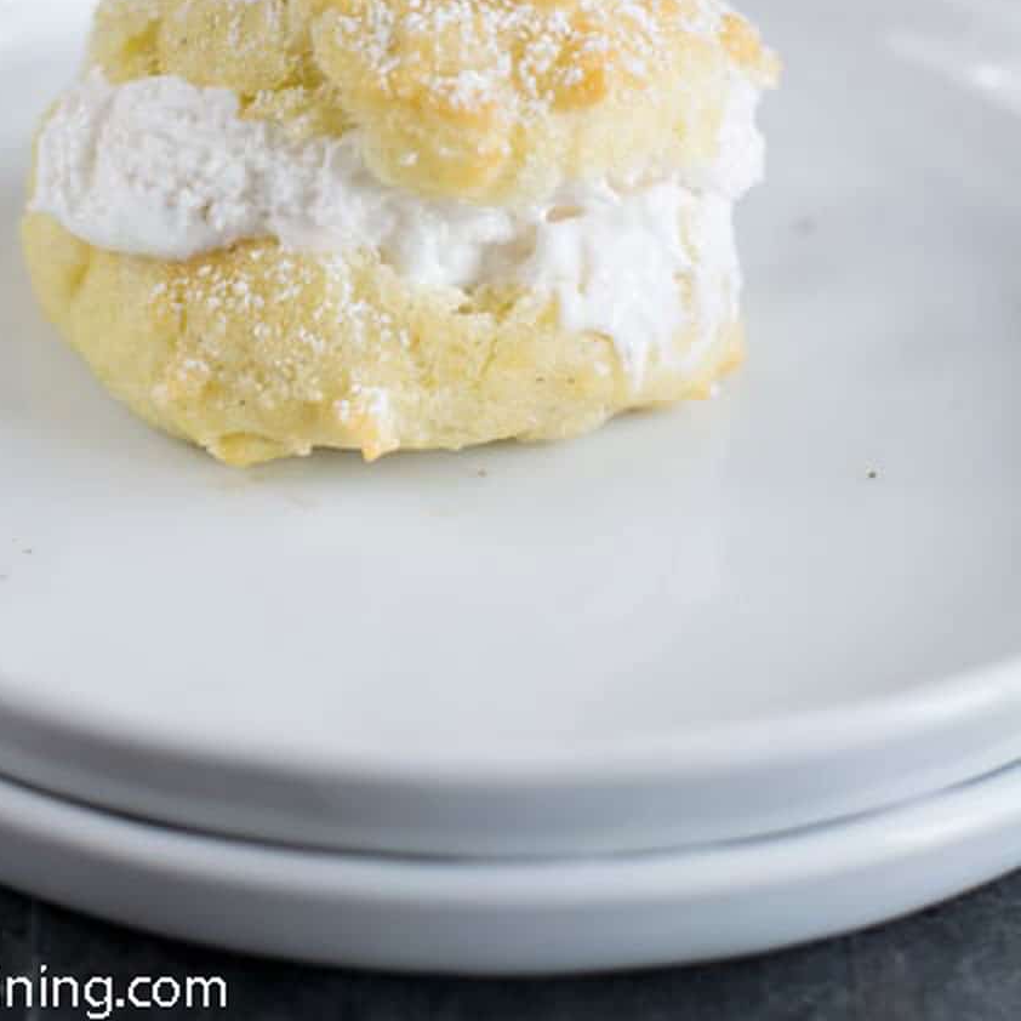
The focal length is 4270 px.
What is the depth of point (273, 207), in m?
0.413
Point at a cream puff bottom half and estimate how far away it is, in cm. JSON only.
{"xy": [342, 352], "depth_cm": 40.8}
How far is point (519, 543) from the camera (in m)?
0.400
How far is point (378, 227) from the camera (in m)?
0.411
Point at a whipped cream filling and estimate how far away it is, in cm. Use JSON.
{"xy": [338, 204], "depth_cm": 41.1}
